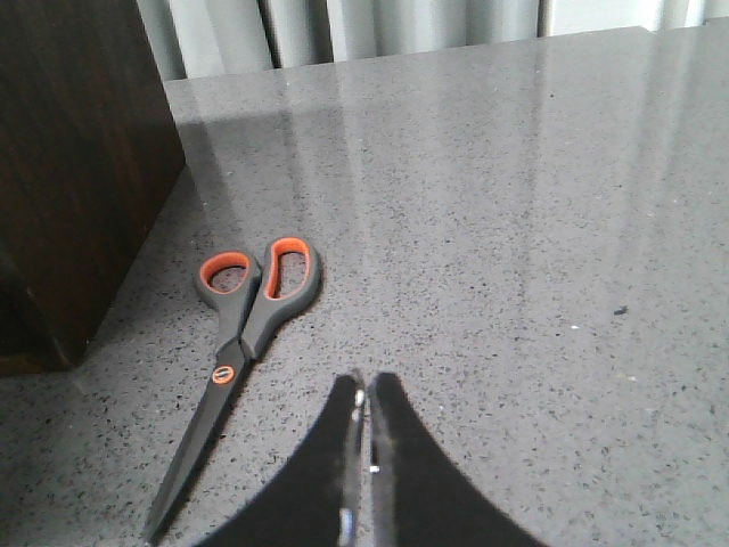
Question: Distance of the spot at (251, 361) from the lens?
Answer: Approximately 292mm.

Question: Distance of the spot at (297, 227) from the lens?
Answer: Approximately 399mm.

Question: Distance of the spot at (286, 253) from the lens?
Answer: Approximately 373mm.

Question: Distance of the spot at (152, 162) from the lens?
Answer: Approximately 424mm.

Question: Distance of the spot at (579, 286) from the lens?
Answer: Approximately 315mm.

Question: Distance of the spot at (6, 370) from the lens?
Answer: Approximately 297mm.

